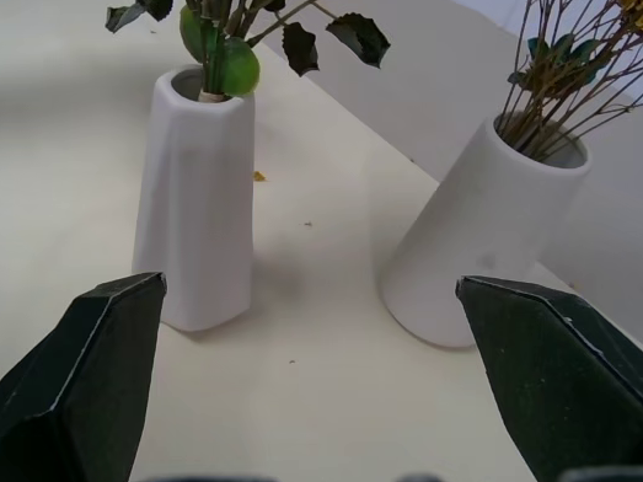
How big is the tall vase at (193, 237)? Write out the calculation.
Physical span ~ 14.8 cm
Endpoints: (192, 330), (195, 67)
Span in the image = sqrt((195 - 192)**2 + (330 - 67)**2) = 263 px
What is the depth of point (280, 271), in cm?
35.1
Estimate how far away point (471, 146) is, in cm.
25.7
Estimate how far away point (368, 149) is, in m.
0.492
